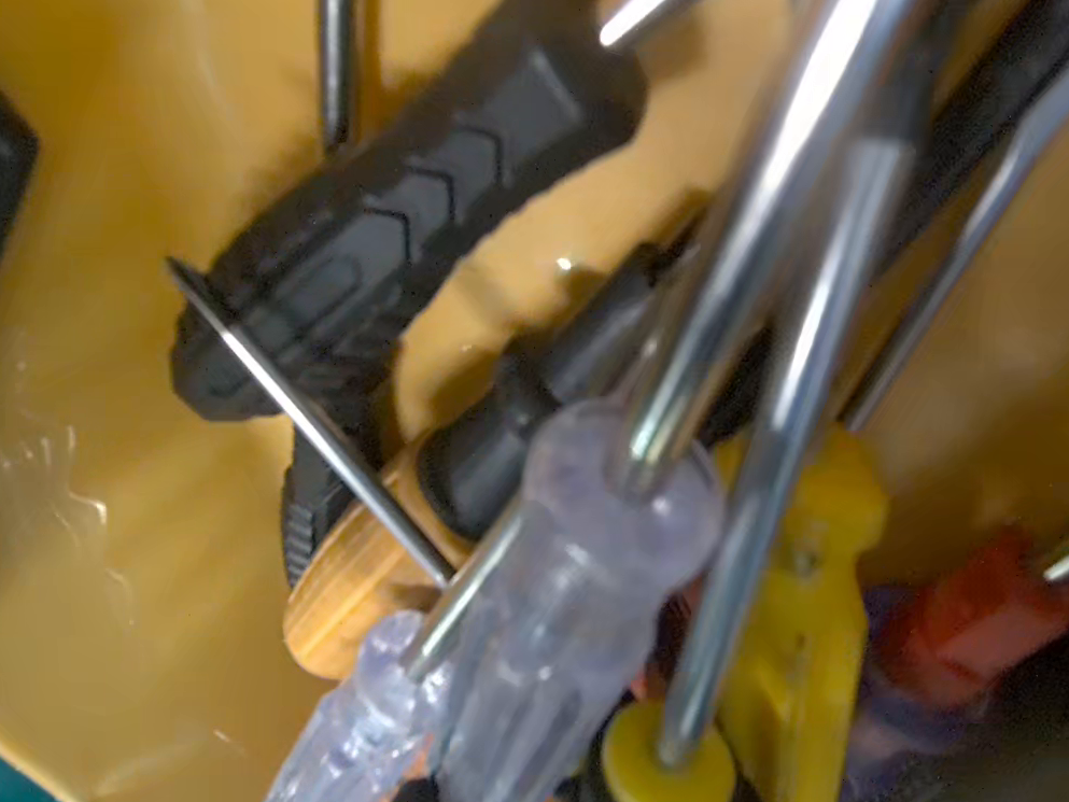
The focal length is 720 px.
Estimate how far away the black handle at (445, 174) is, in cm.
8.7
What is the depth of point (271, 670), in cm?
14.3
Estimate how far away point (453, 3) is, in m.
0.08
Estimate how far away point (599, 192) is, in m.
0.09
